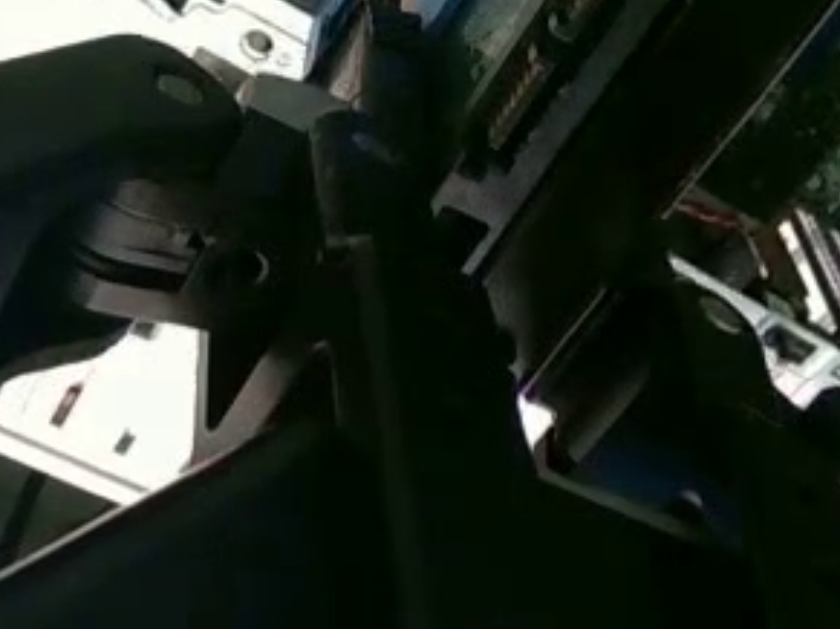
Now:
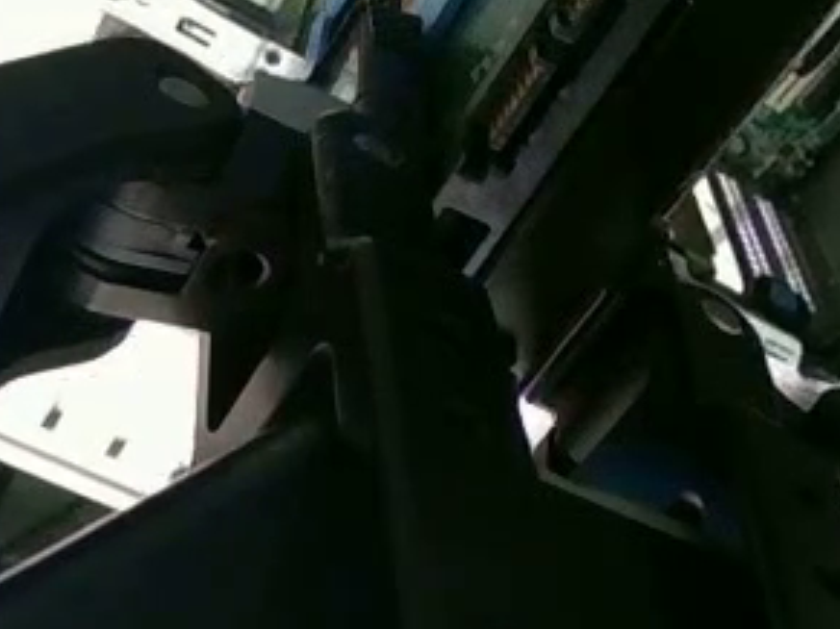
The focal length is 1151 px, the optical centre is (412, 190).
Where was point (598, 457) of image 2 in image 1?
on the gripper
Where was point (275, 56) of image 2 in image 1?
hidden
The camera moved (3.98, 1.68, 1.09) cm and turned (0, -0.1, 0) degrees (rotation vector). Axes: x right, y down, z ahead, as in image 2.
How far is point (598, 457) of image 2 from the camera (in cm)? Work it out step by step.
In image 1: it moves with the camera, so can't triangulate
Estimated depth: about 12.2 cm
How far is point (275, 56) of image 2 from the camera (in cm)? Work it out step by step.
In image 1: hidden, so can't triangulate
Estimated depth: about 33.9 cm
